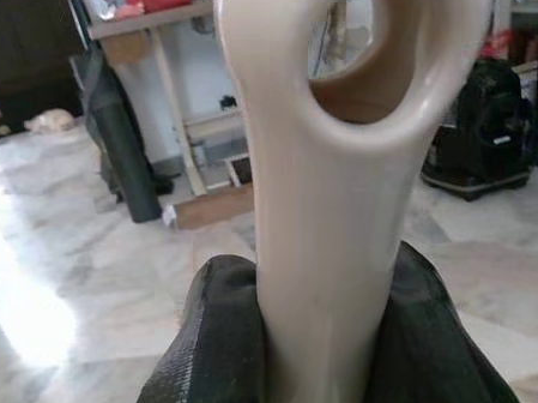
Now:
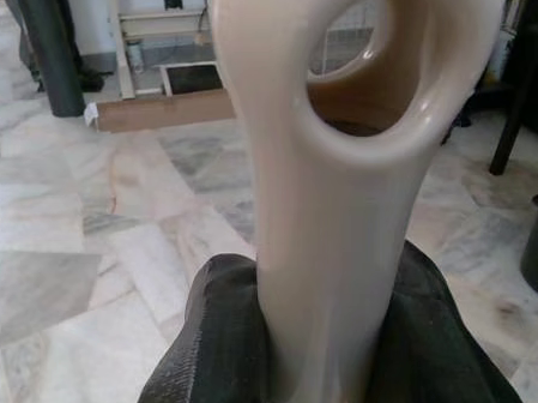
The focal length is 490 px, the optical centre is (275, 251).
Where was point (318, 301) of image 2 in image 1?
moved
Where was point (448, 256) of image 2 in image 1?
out of view
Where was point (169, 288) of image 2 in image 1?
hidden
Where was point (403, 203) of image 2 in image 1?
on the gripper
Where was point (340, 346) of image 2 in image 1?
on the gripper
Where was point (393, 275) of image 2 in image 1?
on the gripper
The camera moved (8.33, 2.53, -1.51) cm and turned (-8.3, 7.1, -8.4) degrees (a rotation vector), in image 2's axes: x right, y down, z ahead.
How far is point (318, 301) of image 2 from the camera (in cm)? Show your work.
In image 1: it moved, so can't triangulate
Depth by eye: about 6.9 cm
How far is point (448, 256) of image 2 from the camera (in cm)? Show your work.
In image 1: out of view, so can't triangulate
Depth by eye: about 125.0 cm
